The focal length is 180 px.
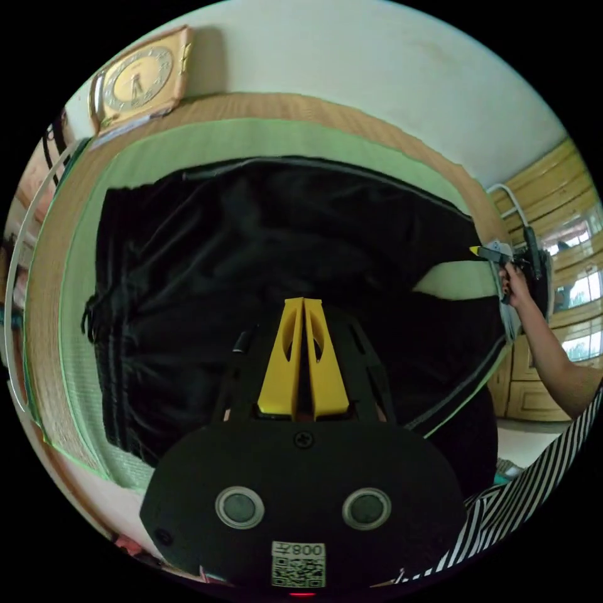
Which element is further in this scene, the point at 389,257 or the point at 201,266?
the point at 389,257

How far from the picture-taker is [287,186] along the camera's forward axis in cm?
20.4

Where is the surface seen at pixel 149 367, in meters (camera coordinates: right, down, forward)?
(-0.145, 0.058, 0.122)

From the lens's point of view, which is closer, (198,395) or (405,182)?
(198,395)

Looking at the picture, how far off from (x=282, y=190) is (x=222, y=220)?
0.092 m

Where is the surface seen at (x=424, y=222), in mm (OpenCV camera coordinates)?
(221, -155, 255)

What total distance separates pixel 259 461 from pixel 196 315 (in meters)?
0.142

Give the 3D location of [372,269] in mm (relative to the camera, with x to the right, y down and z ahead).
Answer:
(84, -46, 202)

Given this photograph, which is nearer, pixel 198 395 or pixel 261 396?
pixel 261 396

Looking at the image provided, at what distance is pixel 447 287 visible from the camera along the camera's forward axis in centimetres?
26.4

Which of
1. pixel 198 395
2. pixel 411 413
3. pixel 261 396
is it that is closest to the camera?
pixel 261 396

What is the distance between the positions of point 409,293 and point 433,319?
0.200ft

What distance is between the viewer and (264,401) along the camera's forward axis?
0.062 meters

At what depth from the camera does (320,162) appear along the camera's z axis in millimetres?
236

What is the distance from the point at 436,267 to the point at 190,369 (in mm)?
389

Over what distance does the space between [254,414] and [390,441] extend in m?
0.050

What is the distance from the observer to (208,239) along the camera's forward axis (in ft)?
0.522

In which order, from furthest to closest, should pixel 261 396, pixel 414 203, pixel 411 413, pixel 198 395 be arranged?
pixel 414 203 > pixel 411 413 > pixel 198 395 > pixel 261 396

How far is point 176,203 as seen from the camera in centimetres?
16.2

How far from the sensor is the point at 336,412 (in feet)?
0.199

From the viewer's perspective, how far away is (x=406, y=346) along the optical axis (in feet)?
0.664

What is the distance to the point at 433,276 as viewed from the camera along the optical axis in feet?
0.835

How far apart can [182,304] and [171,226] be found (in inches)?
3.59
